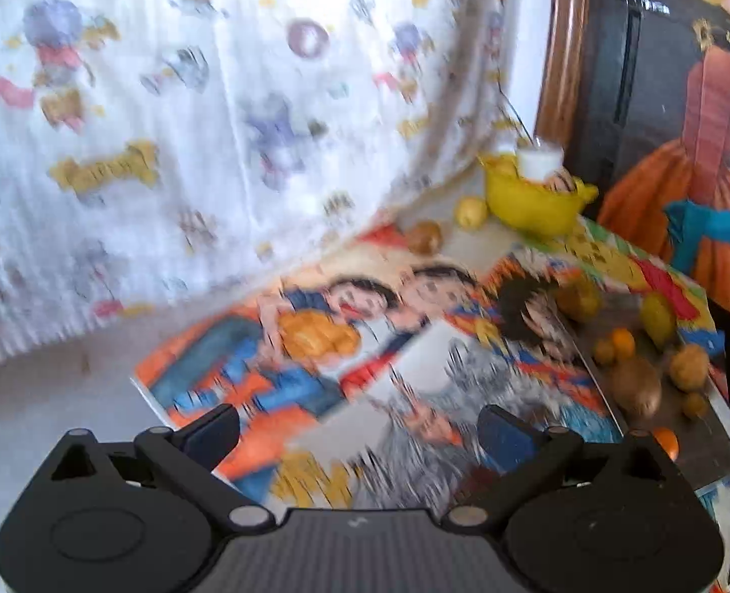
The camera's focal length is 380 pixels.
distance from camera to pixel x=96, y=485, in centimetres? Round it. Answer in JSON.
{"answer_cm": 6}
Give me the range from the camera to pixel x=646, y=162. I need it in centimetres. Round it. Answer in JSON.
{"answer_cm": 67}
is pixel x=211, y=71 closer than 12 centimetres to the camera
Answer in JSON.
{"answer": false}
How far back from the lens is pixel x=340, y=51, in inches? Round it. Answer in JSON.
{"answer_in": 10}
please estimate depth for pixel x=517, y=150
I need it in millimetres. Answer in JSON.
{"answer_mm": 536}
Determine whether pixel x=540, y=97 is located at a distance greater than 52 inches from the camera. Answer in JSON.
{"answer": false}
